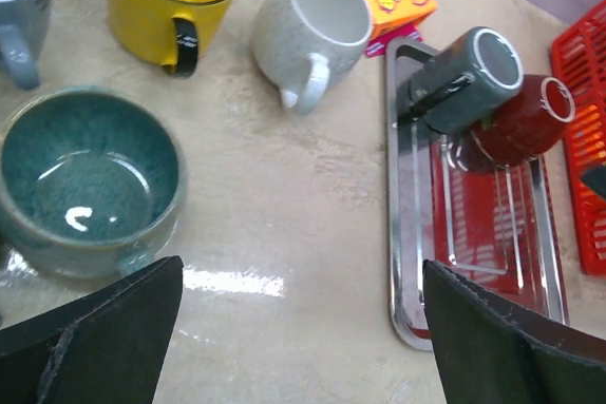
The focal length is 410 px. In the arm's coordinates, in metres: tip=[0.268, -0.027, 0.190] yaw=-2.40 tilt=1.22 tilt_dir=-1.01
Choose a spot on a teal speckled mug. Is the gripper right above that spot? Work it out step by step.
Teal speckled mug: at (86, 189)
Spot straight below the gripper: (198, 305)
Gap right in the picture ≈ -0.085 m
Gap up in the picture ≈ 0.072 m
Picture right, in the arm's axes = (cos(yaw), sin(yaw)) = (cos(-2.40), sin(-2.40)) = (-0.737, -0.675)
Picture up, in the arm's axes = (-sin(yaw), cos(yaw)) = (0.675, -0.737)
Move = gap right × picture right + gap up × picture up = -0.085 × (-0.737, -0.675) + 0.072 × (0.675, -0.737) = (0.111, 0.004) m
New position = tip + move = (0.268, -0.027) + (0.111, 0.004) = (0.379, -0.023) m
Length of the move = √(0.111² + 0.004²) = 0.111 m
Lined up (within 0.02 m)? 0.111 ≥ 0.02, so no
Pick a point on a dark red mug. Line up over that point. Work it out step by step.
Dark red mug: at (526, 126)
Spot straight below the gripper: (198, 305)
Gap right in the picture ≈ 0.332 m
Gap up in the picture ≈ 0.206 m
Picture right, in the arm's axes = (cos(yaw), sin(yaw)) = (cos(-2.40), sin(-2.40)) = (-0.737, -0.675)
Picture up, in the arm's axes = (-sin(yaw), cos(yaw)) = (0.675, -0.737)
Move = gap right × picture right + gap up × picture up = 0.332 × (-0.737, -0.675) + 0.206 × (0.675, -0.737) = (-0.106, -0.376) m
New position = tip + move = (0.268, -0.027) + (-0.106, -0.376) = (0.162, -0.403) m
Length of the move = √((-0.106)² + (-0.376)²) = 0.391 m
Lined up to begin with (within 0.02 m)? 0.391 ≥ 0.02, so no
